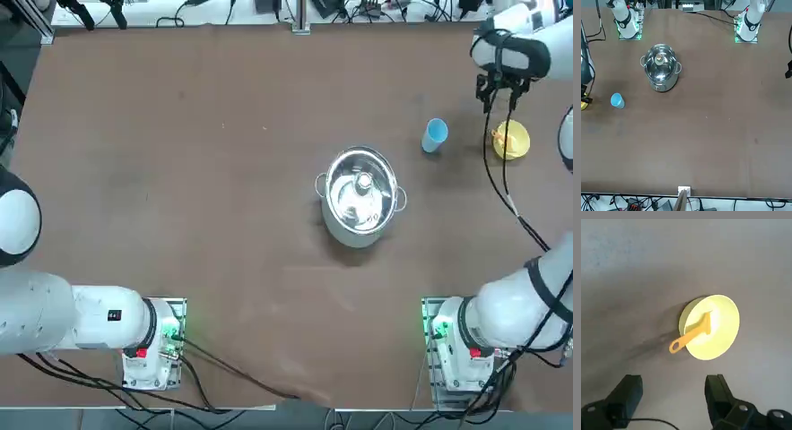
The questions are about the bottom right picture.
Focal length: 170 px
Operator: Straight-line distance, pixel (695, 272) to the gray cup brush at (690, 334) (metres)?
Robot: 0.112 metres
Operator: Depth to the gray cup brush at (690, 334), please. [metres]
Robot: 0.279 metres
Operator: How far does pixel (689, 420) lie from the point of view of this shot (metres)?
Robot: 0.403 metres
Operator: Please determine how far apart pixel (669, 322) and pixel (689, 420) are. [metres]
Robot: 0.256 metres
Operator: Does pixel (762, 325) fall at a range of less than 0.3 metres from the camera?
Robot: no
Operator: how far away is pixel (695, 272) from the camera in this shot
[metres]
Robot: 0.301 metres
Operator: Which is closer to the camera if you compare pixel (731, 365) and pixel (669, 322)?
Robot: pixel (669, 322)
